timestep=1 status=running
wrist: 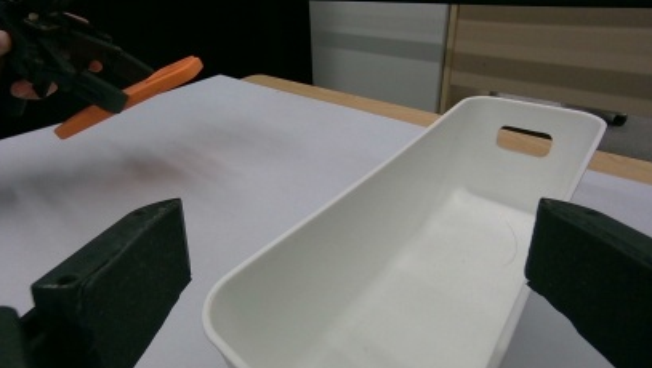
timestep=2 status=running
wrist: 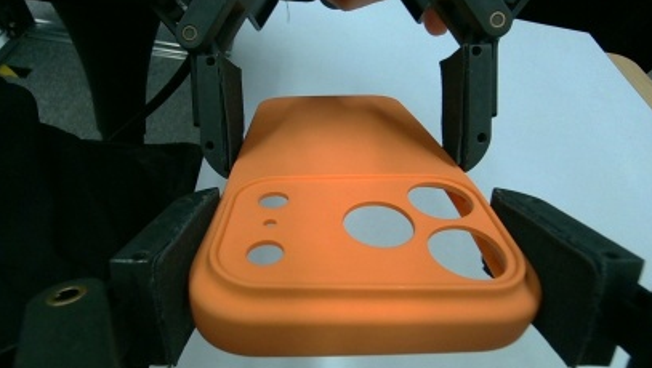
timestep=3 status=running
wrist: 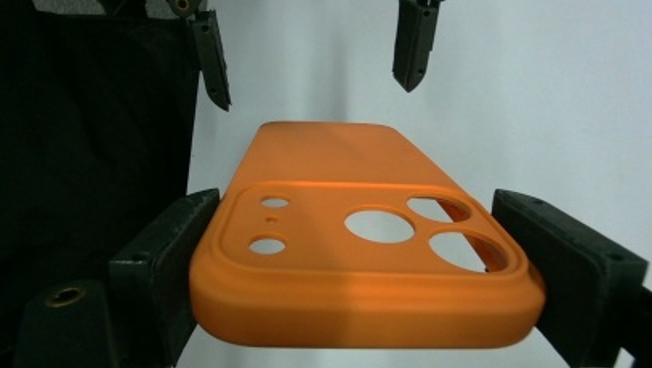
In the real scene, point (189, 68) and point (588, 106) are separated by 0.38 m, point to point.
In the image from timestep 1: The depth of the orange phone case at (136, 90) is 0.33 m.
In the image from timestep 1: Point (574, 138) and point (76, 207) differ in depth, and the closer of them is point (574, 138).
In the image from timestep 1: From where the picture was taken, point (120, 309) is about 0.06 m away.
